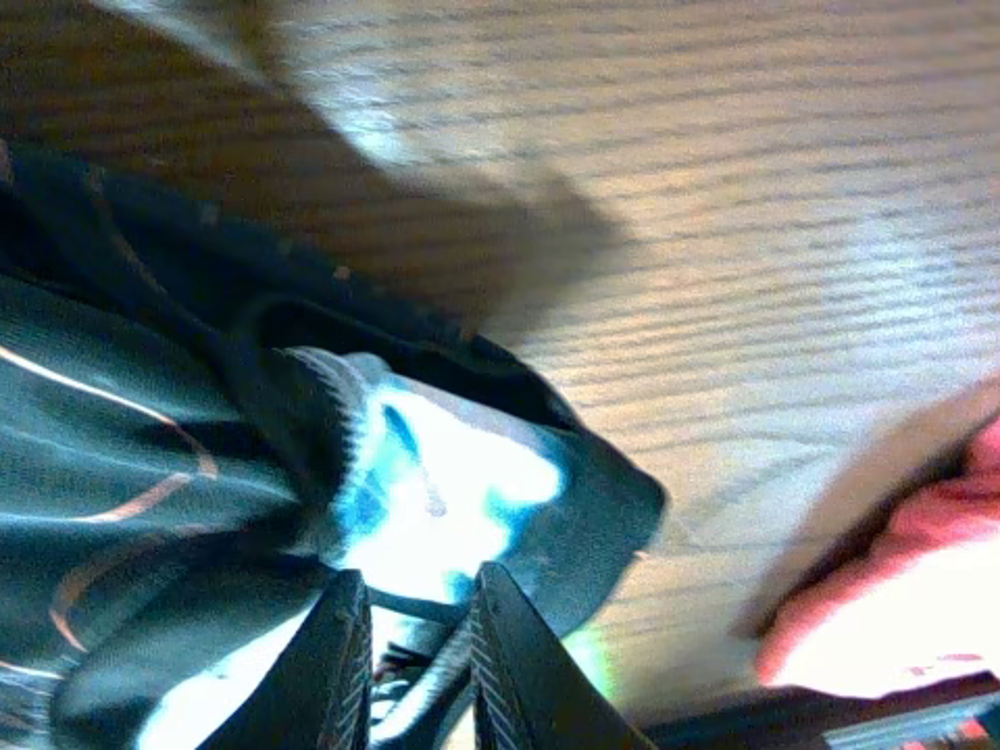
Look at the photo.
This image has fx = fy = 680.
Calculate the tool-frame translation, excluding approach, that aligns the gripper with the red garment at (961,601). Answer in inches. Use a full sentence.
The sideways and vertical offset from the gripper's axis to the red garment at (961,601) is 7.1 inches right and 3.6 inches down.
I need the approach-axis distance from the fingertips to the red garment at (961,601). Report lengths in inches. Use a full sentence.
The fingertips would come level with the red garment at (961,601) after a forward move of 4.0 inches.
